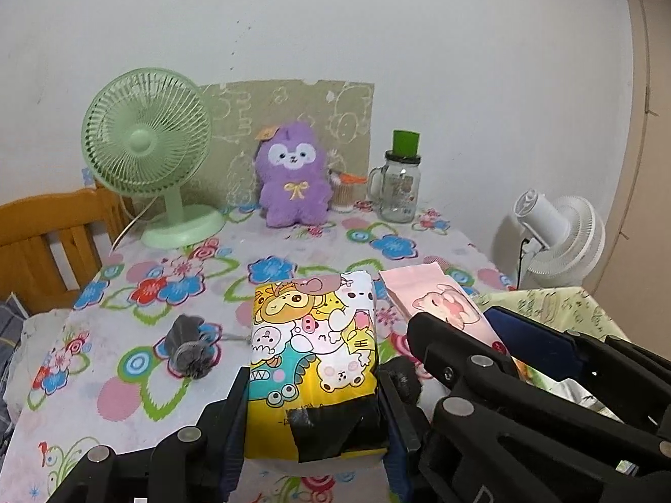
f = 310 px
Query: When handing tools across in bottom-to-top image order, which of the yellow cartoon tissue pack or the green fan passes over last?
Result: The green fan.
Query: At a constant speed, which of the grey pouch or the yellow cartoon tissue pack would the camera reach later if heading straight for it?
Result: The grey pouch.
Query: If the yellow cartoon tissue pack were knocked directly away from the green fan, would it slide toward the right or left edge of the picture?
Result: Right.
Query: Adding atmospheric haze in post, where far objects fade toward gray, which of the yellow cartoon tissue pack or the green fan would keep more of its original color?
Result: The yellow cartoon tissue pack.
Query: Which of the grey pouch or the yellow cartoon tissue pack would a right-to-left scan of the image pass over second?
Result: The grey pouch.
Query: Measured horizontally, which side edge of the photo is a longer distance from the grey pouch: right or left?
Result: Right.
